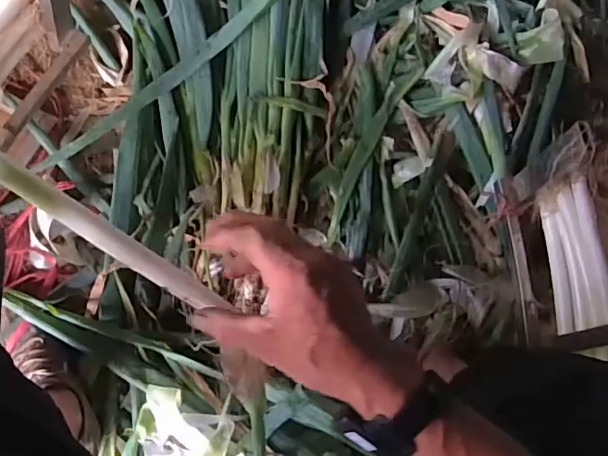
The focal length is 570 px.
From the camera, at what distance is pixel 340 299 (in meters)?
0.36

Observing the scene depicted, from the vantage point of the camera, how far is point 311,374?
0.36m

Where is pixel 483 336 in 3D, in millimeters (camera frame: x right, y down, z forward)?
(274, 154, 802)

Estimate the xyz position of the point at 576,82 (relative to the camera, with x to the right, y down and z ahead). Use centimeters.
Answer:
(62.4, -28.9, 111.7)

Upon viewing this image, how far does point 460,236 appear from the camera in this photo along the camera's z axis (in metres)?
0.87

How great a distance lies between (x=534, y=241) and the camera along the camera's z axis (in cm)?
91.1

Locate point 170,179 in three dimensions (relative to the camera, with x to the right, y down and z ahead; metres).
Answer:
(-0.193, -0.070, 0.806)

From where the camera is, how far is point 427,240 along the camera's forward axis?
895 mm

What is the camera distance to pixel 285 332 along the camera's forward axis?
36.0 centimetres

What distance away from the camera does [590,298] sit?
688 mm

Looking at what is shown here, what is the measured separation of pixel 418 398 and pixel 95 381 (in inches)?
21.06

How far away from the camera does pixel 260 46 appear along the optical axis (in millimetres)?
864

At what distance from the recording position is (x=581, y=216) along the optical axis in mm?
704
